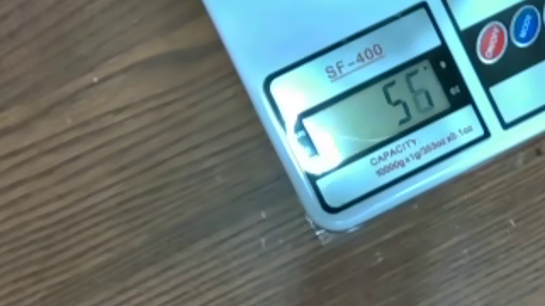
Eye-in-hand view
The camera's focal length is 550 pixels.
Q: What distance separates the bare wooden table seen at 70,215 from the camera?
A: I'd estimate 23.0 centimetres.
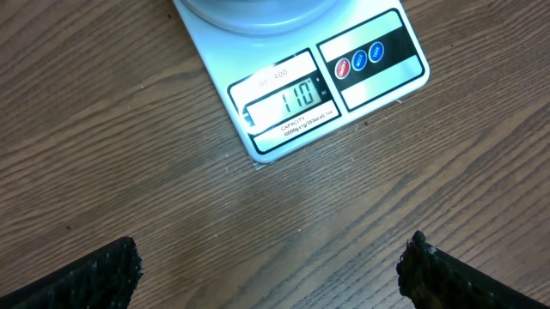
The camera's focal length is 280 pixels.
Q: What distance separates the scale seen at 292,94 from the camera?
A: I'd estimate 20.4 centimetres.
